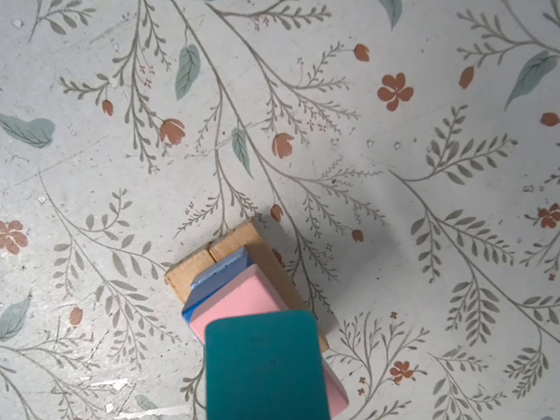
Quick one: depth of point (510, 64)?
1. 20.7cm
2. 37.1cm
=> 1
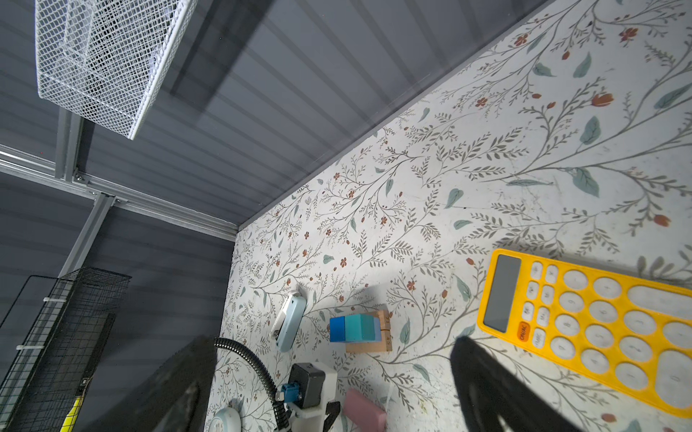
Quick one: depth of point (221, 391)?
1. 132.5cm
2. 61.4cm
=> 2
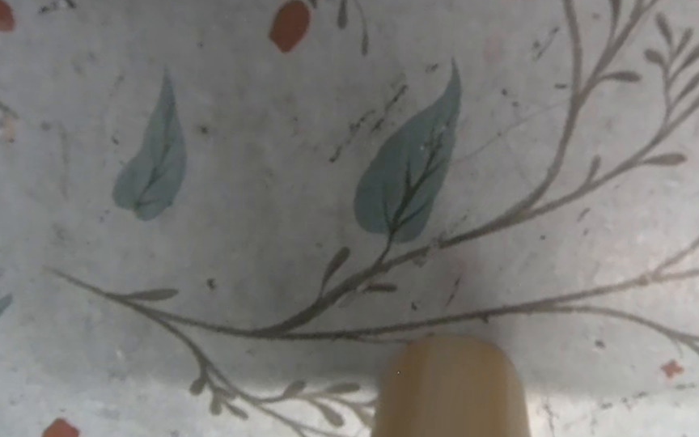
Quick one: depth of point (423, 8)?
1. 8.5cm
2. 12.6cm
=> 1
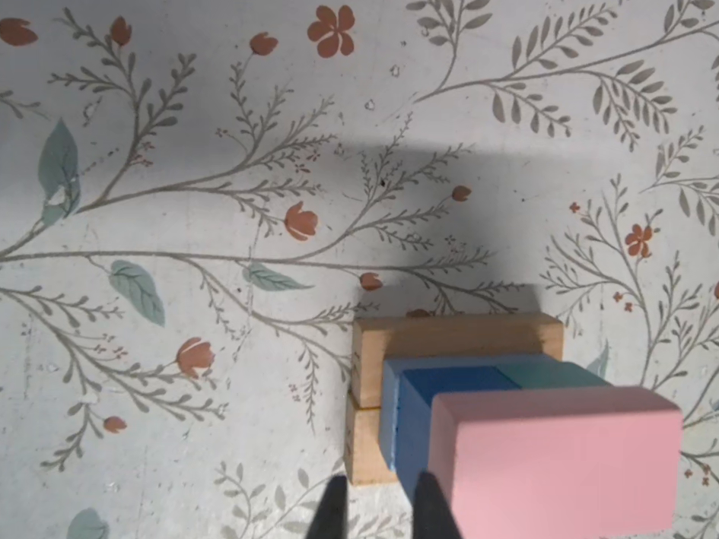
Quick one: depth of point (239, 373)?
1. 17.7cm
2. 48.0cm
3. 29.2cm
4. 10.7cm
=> 1
